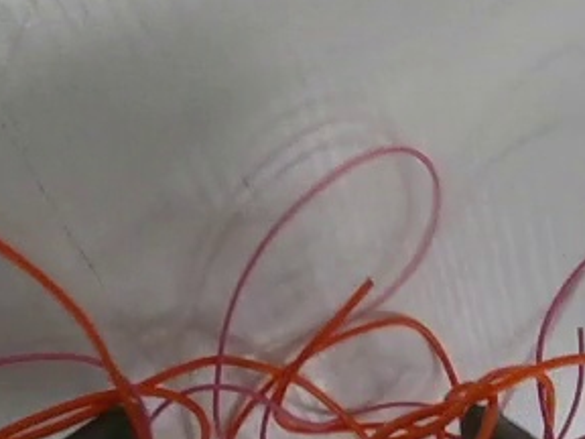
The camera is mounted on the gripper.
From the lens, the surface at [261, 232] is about 158 millimetres away.
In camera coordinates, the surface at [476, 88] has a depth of 174 millimetres.
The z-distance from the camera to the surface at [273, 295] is 164 millimetres.
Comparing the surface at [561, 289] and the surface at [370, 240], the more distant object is the surface at [561, 289].
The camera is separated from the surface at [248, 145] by 152 millimetres.
